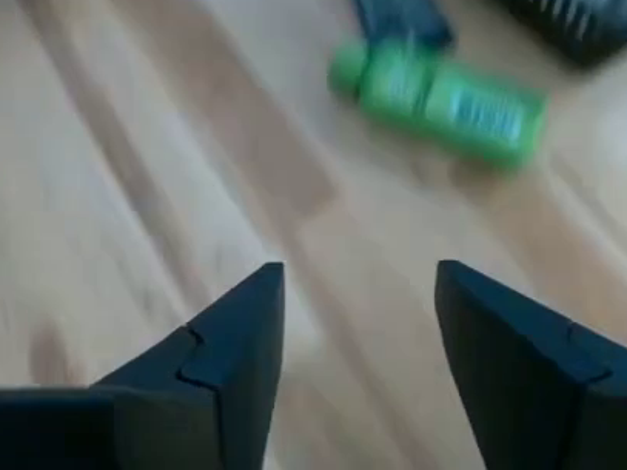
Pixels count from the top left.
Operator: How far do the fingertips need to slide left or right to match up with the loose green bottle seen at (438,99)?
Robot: right: 1.6 inches
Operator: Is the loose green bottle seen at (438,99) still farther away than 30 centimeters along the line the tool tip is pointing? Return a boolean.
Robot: false
